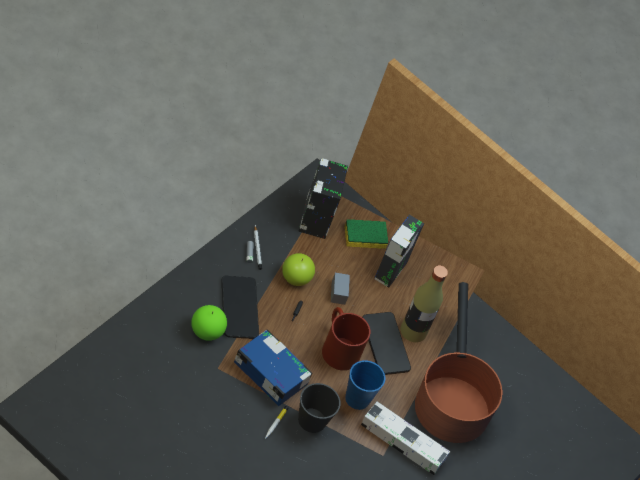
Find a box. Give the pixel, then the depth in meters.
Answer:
(405, 438), 5.214 meters

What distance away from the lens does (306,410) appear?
5.15 meters

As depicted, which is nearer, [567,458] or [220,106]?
[567,458]

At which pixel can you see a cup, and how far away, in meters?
[364, 384], 5.289 meters

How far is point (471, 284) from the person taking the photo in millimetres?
5533

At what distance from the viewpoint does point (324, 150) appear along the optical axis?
6866 mm

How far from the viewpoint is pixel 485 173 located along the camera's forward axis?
18.358 feet

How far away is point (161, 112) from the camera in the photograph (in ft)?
22.37

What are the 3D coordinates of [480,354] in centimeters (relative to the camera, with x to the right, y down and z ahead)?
(35.0, 25.0, 542.8)

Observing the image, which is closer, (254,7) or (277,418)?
(277,418)

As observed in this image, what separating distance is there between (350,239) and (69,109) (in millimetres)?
1502

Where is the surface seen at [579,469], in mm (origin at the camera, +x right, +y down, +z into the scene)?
(554, 490, 5311)

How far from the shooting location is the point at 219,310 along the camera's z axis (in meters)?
5.27

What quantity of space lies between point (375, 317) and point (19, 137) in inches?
63.66

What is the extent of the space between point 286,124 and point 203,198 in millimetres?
369

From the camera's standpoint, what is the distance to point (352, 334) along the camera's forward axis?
5348 mm

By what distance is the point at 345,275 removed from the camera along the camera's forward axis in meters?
5.43

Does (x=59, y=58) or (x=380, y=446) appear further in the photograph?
(x=59, y=58)

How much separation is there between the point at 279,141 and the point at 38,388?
1871 millimetres
